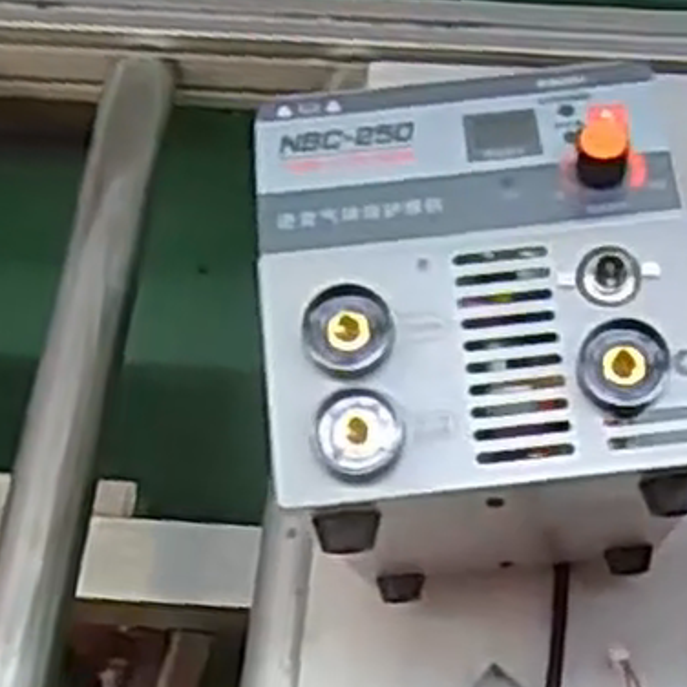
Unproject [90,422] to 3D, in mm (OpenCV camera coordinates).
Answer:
(-150, 47, 805)

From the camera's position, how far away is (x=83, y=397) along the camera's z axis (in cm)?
81.0

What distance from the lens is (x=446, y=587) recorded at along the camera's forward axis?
71.2cm

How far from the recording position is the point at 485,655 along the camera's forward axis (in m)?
0.695

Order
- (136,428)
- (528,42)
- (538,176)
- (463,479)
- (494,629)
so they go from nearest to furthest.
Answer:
(463,479), (538,176), (494,629), (528,42), (136,428)

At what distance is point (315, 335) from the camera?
1.510 ft

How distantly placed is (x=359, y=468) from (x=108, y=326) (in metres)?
0.417

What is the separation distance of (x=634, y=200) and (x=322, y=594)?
0.327 m

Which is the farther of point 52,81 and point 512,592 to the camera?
point 52,81

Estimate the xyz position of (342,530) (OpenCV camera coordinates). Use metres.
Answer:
(0.000, 0.068, 0.483)

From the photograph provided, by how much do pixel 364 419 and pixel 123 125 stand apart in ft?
1.626

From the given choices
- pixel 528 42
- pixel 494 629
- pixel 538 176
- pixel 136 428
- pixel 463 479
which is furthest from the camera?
pixel 136 428

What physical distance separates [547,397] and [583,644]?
277 millimetres

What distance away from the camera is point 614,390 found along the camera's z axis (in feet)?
1.470

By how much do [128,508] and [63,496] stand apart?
23.4 cm

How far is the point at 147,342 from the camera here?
101.3 centimetres

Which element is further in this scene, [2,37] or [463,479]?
[2,37]

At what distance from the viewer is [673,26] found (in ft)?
2.948

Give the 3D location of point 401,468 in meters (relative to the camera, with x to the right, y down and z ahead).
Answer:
(0.020, 0.043, 0.451)

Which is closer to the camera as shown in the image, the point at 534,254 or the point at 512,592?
the point at 534,254

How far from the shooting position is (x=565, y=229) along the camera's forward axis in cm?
46.9

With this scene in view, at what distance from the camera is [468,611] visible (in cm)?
70.6

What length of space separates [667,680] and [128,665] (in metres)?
0.799
